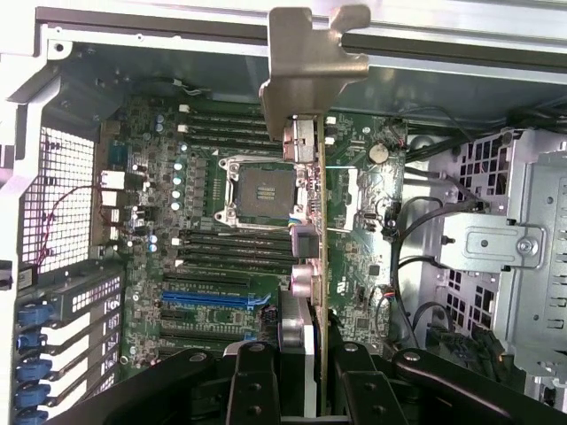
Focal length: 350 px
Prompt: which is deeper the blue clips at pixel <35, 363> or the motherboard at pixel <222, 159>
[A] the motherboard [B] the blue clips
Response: A

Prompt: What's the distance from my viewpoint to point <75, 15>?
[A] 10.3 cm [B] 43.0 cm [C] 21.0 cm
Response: C

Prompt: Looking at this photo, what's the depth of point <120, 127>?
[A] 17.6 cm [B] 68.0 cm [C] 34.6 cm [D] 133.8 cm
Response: C

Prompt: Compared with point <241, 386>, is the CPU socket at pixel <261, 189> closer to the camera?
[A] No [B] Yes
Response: A

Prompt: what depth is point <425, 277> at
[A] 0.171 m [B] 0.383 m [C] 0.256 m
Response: B

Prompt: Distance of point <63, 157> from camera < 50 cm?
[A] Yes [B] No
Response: A

